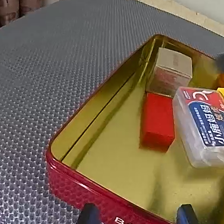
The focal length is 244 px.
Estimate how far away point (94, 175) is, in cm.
21.6
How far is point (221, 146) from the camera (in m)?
0.228
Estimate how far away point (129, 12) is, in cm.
46.1
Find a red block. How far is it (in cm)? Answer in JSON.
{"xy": [158, 123], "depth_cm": 24.8}
